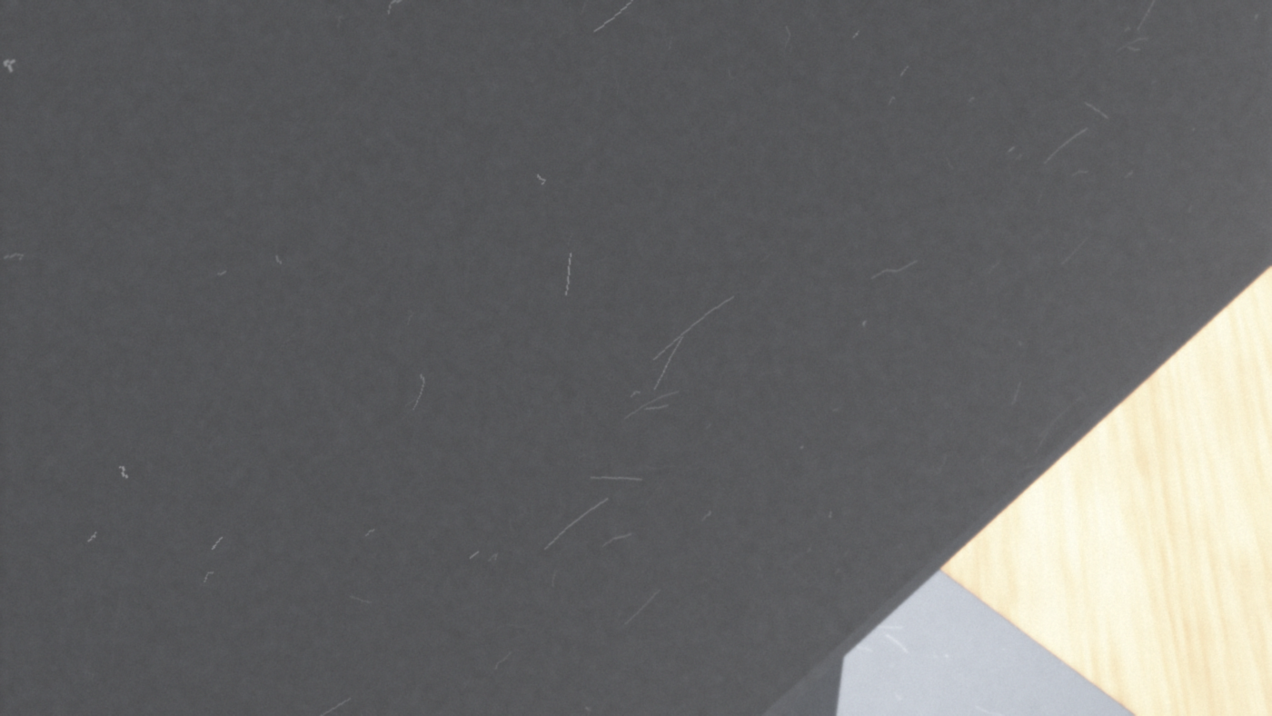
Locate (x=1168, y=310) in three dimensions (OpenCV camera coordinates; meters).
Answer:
(0.162, -0.015, 0.502)

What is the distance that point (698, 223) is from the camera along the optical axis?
28.2cm

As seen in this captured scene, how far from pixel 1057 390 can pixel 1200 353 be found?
8.71 inches

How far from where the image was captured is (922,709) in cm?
54.3

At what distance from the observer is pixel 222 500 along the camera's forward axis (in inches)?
9.11

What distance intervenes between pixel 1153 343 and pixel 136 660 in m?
0.361

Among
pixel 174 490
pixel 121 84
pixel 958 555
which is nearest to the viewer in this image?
pixel 121 84

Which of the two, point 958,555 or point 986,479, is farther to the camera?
point 958,555

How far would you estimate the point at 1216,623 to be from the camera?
574mm

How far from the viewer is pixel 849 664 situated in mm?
555

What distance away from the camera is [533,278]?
25.6cm

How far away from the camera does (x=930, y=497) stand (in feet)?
1.442

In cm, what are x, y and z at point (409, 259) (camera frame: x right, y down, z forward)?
(-3.2, -1.4, 23.2)

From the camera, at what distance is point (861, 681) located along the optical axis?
551 millimetres

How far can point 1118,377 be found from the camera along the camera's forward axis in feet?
1.648

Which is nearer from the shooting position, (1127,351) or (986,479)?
(986,479)

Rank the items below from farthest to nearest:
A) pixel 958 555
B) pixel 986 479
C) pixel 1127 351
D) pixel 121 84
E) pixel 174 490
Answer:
pixel 958 555, pixel 1127 351, pixel 986 479, pixel 174 490, pixel 121 84

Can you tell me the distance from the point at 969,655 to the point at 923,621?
0.020 meters

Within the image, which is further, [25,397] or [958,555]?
[958,555]

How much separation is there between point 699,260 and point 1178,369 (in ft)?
1.377

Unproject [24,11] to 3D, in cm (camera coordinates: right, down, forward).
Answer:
(-6.2, -3.5, 16.8)

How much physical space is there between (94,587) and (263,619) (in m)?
0.037

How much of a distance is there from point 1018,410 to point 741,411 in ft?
0.480
